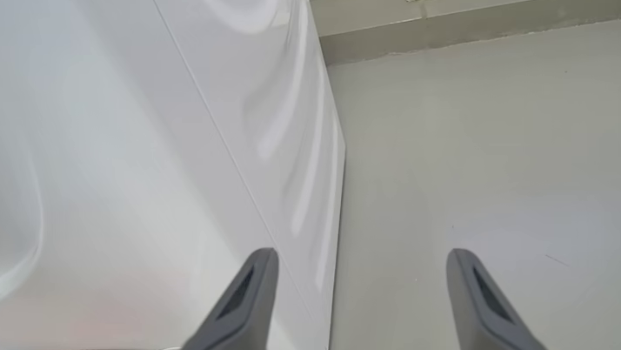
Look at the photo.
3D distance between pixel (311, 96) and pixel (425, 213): 0.252 metres
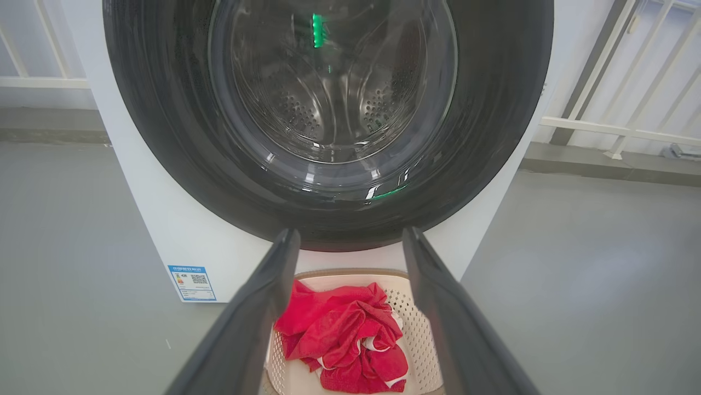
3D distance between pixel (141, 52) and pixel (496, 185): 0.519 metres
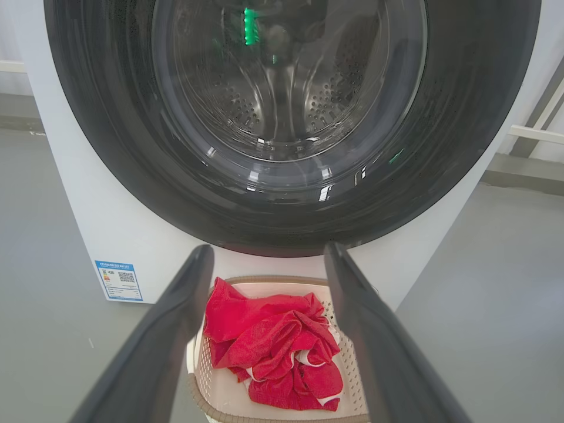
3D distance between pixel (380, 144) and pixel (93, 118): 0.355 metres
